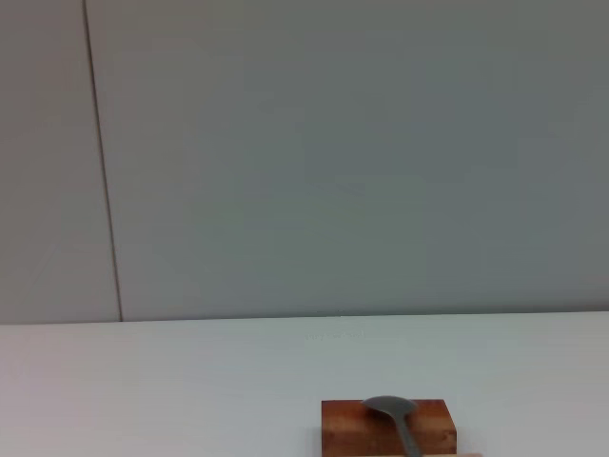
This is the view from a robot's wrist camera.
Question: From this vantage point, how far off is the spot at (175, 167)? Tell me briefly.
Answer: About 444 mm.

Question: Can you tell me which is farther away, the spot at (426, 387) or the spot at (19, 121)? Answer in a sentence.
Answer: My answer is the spot at (19, 121).

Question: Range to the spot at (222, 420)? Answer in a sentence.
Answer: The camera is 322 mm from the spot at (222, 420).

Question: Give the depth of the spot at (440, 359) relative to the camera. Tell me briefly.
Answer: Approximately 384 mm.

